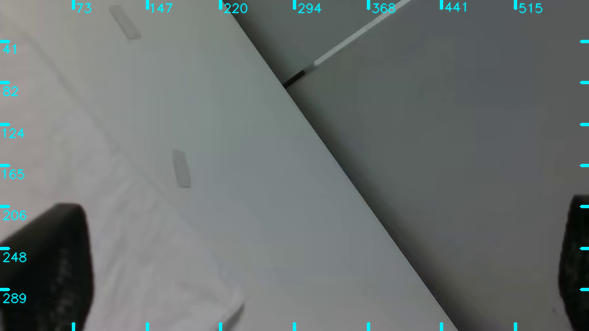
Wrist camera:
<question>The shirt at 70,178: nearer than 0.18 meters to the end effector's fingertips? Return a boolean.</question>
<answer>False</answer>
